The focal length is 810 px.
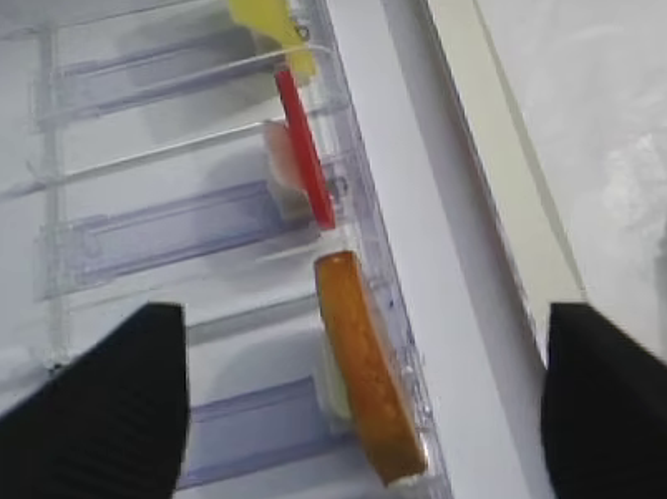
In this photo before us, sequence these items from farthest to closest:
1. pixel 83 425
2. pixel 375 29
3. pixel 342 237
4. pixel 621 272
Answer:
pixel 375 29 > pixel 342 237 > pixel 621 272 > pixel 83 425

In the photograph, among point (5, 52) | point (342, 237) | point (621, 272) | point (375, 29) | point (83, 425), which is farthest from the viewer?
point (5, 52)

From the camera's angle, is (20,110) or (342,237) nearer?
(342,237)

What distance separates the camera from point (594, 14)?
0.46 m

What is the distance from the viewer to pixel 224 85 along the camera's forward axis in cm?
48.0

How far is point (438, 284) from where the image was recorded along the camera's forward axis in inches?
16.17

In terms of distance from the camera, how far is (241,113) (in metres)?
0.47

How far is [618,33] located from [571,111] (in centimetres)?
5.9

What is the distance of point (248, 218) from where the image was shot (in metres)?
0.44

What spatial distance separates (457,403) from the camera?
0.39 meters

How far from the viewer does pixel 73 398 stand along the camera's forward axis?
91mm

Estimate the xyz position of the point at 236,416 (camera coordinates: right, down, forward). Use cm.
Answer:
(-4.6, 7.9, 40.1)

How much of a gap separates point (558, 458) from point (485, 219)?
0.31 meters

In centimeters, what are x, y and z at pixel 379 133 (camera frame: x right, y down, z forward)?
(2.6, -6.5, 45.0)

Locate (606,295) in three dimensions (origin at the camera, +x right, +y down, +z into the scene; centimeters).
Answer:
(13.2, 2.2, 39.2)

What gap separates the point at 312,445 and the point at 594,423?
30.2 cm

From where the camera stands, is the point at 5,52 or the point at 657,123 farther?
the point at 5,52

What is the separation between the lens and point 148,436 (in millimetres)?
105

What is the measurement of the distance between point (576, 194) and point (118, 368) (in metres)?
0.35

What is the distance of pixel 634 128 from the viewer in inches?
16.66

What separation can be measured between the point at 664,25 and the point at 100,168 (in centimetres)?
33.1

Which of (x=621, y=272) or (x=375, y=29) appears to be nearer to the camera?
(x=621, y=272)

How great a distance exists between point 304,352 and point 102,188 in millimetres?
155
